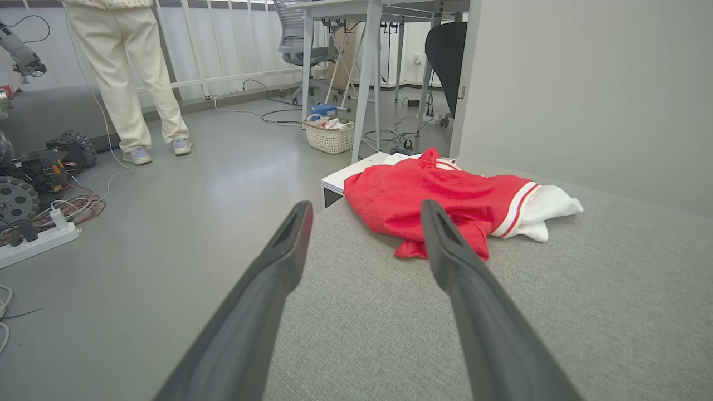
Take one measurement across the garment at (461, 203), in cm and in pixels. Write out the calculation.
Real size ≈ 29.1 cm
Edge pixels: (348, 202), (580, 205)
Size in pixels = √((580 − 348)² + (205 − 202)²) = 232 px
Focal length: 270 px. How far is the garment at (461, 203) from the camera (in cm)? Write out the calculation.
Depth = focal length × real size / size in pixels = 270 × 29.1 / 232 = 33.9 cm
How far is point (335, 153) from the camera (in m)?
1.530
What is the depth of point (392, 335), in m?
0.239
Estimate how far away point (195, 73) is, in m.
2.415
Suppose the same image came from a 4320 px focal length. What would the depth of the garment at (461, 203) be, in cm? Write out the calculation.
Depth = focal length × real size / size in pixels = 4320 × 29.1 / 232 = 541.9 cm
